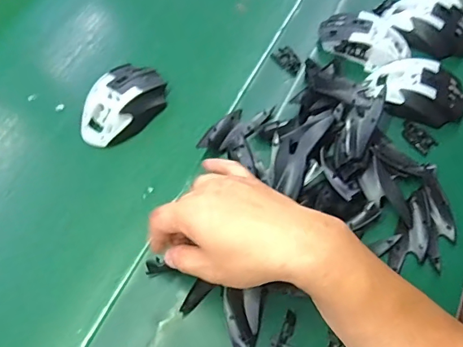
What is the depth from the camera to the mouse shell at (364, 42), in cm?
57.4
